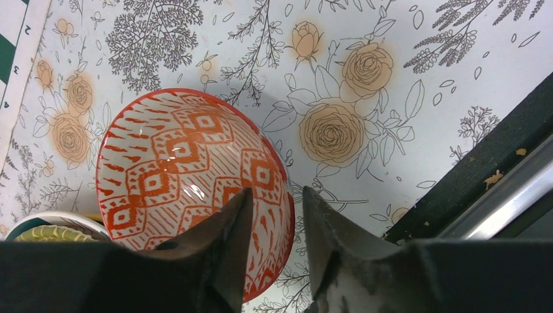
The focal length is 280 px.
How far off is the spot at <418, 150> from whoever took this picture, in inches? 6.2 inches.
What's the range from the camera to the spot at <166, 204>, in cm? 18.7 centimetres.
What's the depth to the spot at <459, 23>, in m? 0.140 metres.
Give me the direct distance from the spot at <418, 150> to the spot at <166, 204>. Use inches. 6.3 inches.
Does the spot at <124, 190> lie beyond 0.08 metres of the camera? Yep.
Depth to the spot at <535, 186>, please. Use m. 0.143 metres.
